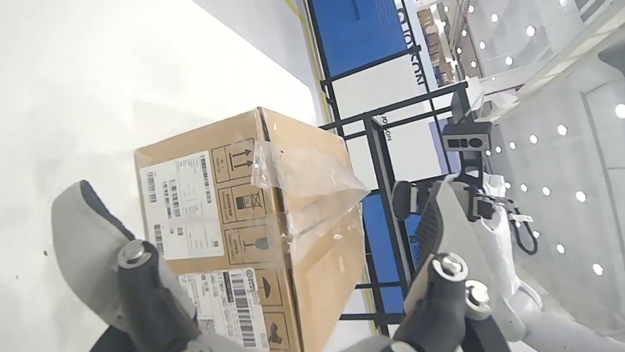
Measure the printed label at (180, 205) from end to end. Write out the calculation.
Physical size ≈ 9.8 cm
Edges: (174, 160), (188, 257)
Size in pixels = √((188 - 174)² + (257 - 160)²) = 98 px
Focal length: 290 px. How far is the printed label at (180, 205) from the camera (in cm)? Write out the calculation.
Depth = focal length · physical size / size in pixels = 290 · 9.8 / 98 = 29.0 cm
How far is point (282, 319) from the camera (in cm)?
24.2
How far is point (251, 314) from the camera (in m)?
0.25
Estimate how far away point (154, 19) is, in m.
0.38
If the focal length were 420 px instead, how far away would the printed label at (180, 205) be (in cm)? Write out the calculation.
Depth = focal length · physical size / size in pixels = 420 · 9.8 / 98 = 42.0 cm
